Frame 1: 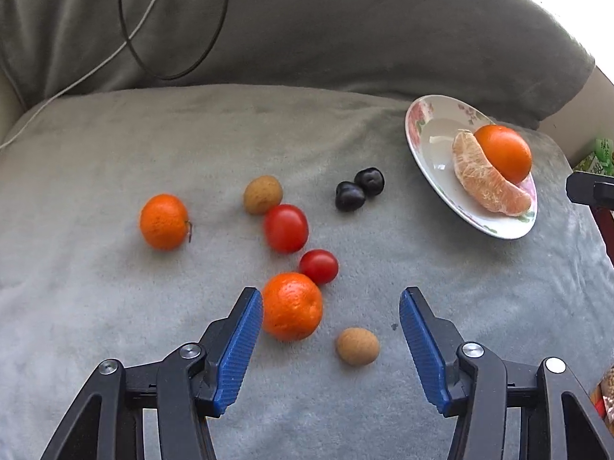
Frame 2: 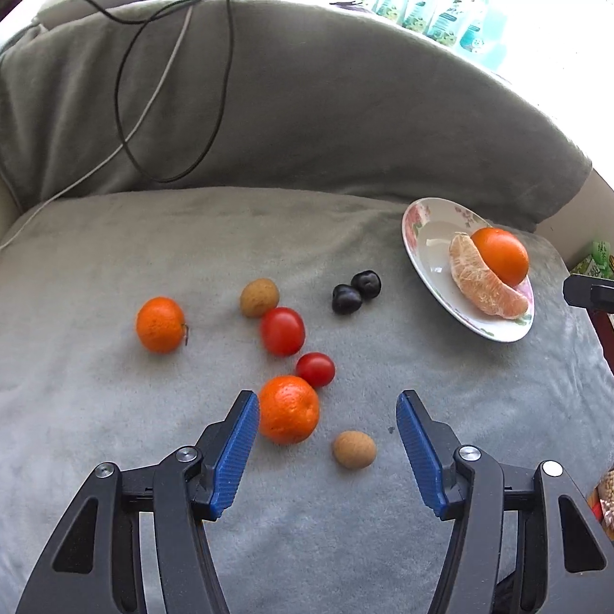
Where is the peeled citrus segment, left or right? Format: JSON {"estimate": "right"}
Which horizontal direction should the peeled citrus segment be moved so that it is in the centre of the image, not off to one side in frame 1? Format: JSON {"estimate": "left"}
